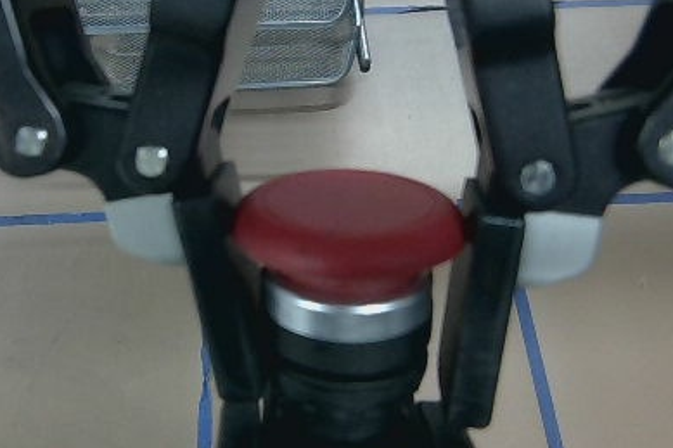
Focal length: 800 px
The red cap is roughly 3.7 cm across.
